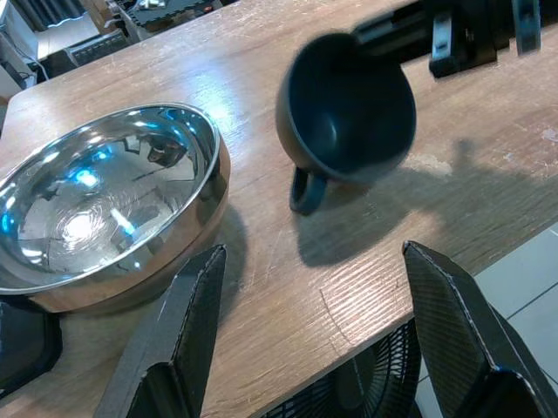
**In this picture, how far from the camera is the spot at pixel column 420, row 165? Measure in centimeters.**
Approx. 28.0 centimeters.

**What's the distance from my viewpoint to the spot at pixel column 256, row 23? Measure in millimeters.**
Approx. 579 millimeters.

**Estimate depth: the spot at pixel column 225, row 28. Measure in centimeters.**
Approx. 59.6 centimeters.

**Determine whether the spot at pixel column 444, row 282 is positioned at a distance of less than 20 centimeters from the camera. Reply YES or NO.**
YES.

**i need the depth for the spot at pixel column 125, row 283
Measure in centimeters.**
Approx. 19.3 centimeters.

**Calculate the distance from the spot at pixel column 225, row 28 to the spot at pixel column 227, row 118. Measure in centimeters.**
Approx. 28.7 centimeters.

